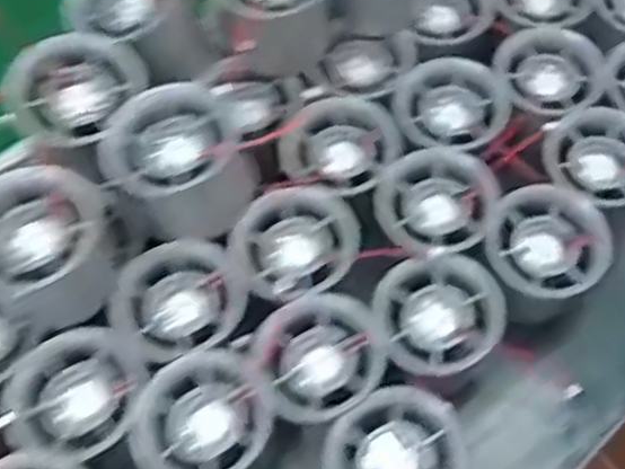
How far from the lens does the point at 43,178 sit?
37.8 centimetres

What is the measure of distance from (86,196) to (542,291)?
0.21 m

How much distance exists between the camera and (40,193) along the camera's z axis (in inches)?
14.97

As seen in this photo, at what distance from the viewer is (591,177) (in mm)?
432

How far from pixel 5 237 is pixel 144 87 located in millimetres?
93

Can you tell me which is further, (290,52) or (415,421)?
(290,52)

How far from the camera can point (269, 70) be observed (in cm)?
45.4

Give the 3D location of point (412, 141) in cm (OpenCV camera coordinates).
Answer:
(5.1, -4.8, 43.7)

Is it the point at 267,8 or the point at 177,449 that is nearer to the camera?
the point at 177,449

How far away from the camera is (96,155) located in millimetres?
385

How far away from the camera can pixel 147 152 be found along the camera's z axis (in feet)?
1.28

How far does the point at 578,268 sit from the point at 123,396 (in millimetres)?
215

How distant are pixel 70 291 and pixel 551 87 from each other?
0.26 m

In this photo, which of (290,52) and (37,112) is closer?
(37,112)

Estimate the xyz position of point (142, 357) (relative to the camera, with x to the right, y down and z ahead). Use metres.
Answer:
(-0.074, 0.054, 0.396)

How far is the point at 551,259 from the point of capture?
1.350ft

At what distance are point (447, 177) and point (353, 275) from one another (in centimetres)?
7.1

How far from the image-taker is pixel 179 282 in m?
0.42

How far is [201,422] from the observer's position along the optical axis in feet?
1.27

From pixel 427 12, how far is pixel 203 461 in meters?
0.27

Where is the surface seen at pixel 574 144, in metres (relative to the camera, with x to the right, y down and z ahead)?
(0.138, -0.047, 0.441)
